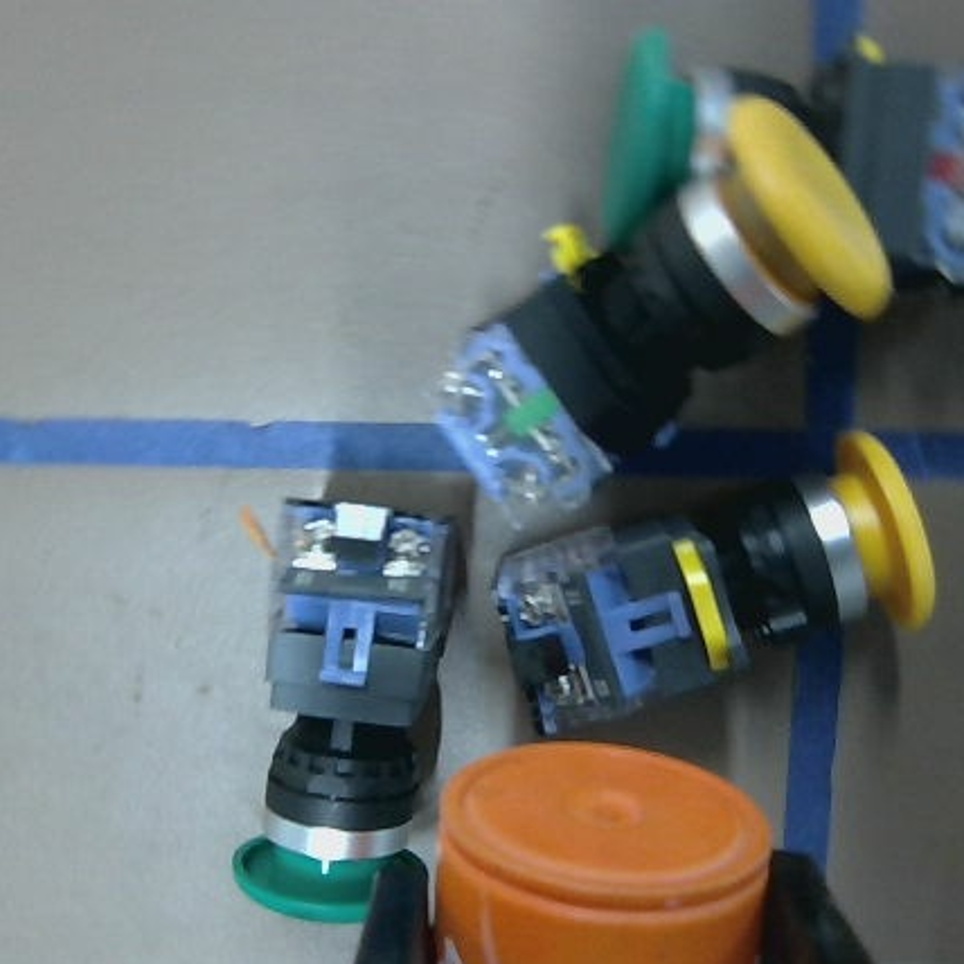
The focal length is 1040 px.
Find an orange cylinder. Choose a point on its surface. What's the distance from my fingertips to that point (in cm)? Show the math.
Where the fingertips would meet: at (589, 919), depth ≈ 16.0 cm
Orange cylinder: at (600, 868), depth ≈ 12.7 cm
Ahead = object depth − fingertip depth = 12.7 − 16.0 = -3.3 cm
Right of the fingertips ≈ -0.1 cm
Down from the fingertips ≈ -1.8 cm
Distance = √(ahead² + right² + down²) = √((-3.3)² + (-0.1)² + (-1.8)²) = 3.8 cm
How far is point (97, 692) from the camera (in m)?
0.23
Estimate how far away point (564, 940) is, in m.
0.12
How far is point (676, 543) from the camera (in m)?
0.18
